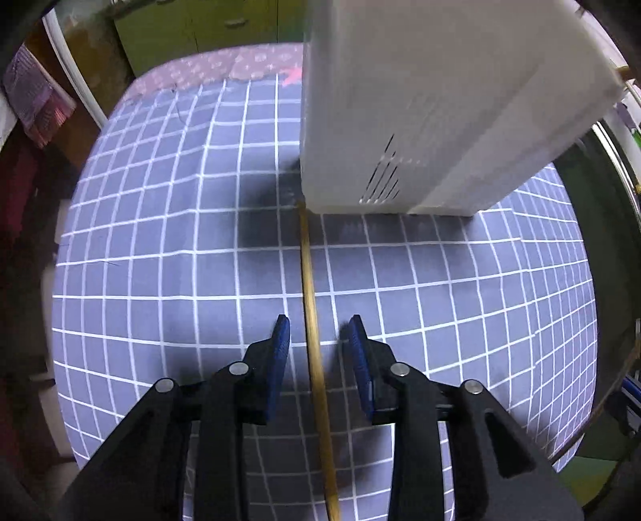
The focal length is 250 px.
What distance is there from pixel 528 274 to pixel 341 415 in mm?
190

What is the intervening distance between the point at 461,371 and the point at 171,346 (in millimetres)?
183

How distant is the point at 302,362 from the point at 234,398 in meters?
0.06

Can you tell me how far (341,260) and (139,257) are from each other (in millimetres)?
133

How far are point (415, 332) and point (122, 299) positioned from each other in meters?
0.19

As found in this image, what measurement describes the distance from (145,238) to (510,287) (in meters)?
0.27

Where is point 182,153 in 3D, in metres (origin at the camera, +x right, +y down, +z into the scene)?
(-0.106, -0.084, 0.157)

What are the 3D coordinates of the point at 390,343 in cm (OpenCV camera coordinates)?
(4.2, 4.7, 13.4)

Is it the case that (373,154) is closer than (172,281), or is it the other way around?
(373,154)

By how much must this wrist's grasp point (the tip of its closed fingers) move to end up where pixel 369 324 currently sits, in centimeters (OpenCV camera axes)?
(2.9, 0.0, 0.5)

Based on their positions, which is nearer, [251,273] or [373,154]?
[373,154]

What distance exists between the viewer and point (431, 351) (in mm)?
134

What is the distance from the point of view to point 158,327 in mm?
122

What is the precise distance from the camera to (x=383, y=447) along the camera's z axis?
115 millimetres

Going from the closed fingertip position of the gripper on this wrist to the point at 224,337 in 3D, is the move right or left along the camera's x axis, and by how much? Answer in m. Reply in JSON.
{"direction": "left", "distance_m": 0.052}

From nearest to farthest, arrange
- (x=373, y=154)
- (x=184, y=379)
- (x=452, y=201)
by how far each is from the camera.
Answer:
(x=373, y=154)
(x=184, y=379)
(x=452, y=201)

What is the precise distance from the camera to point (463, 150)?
0.283 ft

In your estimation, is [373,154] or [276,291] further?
[276,291]

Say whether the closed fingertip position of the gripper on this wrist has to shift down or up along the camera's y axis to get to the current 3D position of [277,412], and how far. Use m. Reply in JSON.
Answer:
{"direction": "down", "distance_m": 0.048}

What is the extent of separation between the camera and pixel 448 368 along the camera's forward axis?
132 mm

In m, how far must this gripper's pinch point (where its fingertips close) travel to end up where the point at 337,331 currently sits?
0.01

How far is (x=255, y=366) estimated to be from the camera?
0.08m

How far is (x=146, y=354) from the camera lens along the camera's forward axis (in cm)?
11.6

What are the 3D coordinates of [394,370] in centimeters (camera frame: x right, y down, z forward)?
(2.6, 3.8, 7.7)

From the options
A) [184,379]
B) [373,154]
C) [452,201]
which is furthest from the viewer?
[452,201]

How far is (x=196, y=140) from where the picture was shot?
0.528ft

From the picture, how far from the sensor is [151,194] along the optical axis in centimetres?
14.5
